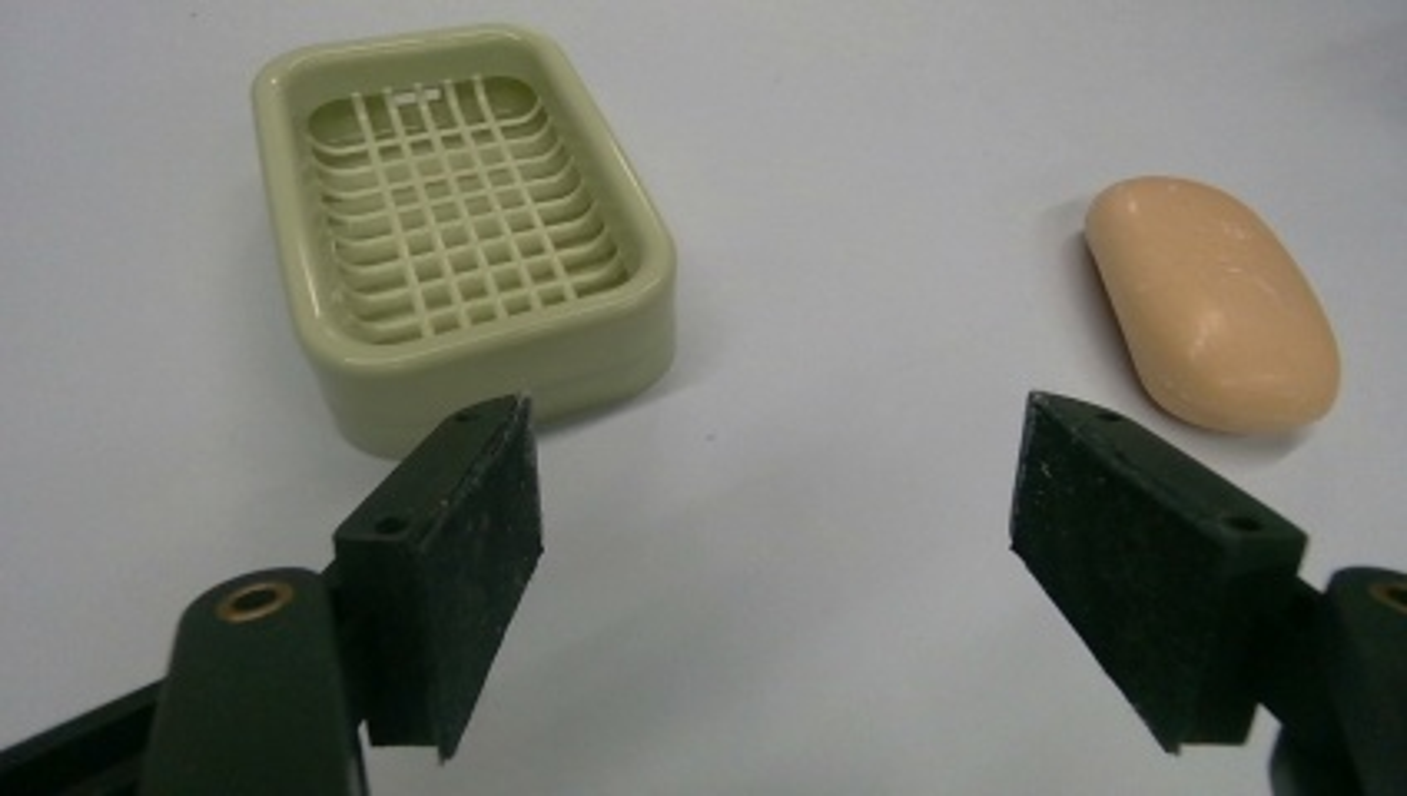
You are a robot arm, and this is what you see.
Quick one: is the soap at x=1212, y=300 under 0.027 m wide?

Nope.

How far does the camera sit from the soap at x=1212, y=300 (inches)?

Its depth is about 7.5 in.

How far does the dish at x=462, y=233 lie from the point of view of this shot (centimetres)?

It's 19.4 cm away.

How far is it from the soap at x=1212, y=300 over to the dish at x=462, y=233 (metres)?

About 0.202 m, straight-line.

